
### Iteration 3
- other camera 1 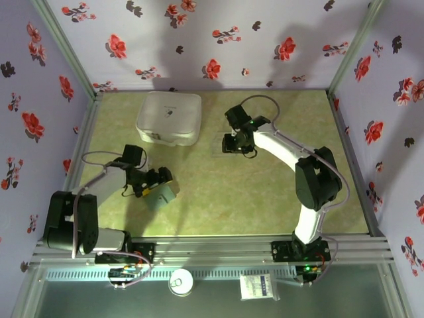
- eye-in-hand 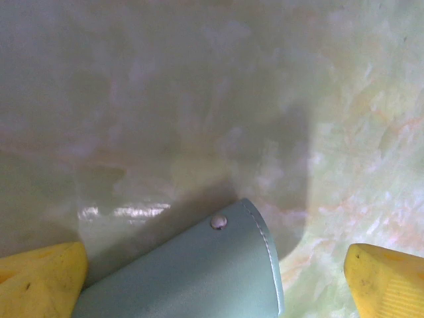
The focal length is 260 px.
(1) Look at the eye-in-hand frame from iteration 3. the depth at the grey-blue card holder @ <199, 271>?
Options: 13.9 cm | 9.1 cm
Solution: 9.1 cm

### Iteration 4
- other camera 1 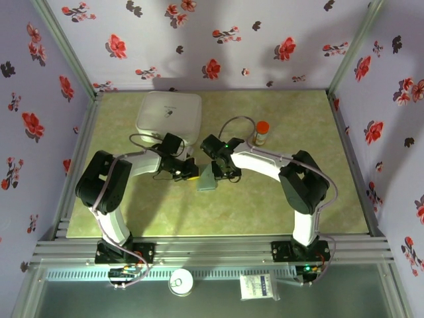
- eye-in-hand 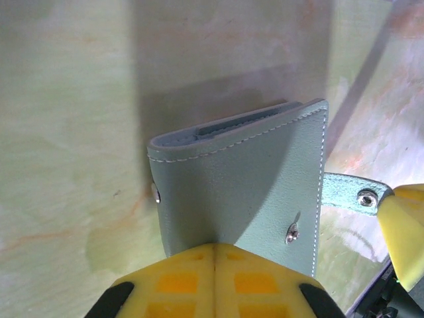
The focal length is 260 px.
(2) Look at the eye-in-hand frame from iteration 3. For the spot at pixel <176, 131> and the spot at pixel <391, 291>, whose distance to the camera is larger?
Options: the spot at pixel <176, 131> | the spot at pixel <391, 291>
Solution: the spot at pixel <176, 131>
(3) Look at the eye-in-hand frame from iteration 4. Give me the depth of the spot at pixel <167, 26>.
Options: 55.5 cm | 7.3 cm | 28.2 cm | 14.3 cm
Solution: 7.3 cm
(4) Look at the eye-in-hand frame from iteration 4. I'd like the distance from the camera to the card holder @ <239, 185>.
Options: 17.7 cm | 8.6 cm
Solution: 8.6 cm
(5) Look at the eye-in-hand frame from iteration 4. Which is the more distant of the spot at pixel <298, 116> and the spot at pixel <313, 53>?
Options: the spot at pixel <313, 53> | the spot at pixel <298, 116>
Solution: the spot at pixel <313, 53>
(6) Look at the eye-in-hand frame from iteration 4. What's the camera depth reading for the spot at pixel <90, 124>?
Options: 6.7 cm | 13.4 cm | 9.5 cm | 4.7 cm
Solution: 6.7 cm
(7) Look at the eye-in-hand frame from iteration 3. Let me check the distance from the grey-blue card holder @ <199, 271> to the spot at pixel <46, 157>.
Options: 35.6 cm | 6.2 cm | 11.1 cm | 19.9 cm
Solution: 6.2 cm
